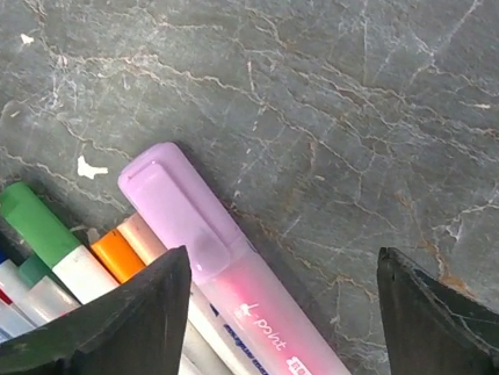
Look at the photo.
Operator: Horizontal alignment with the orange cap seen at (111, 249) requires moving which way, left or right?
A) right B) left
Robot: B)
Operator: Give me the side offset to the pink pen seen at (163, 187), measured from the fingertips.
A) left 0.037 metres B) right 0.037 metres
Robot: A)
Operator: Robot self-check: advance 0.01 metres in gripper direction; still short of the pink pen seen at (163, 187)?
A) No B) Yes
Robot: B)
